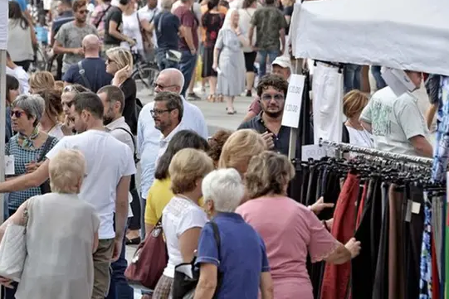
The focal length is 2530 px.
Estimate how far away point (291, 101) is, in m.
17.250
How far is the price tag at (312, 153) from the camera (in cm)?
1693.7
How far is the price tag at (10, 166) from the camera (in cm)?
1698.4
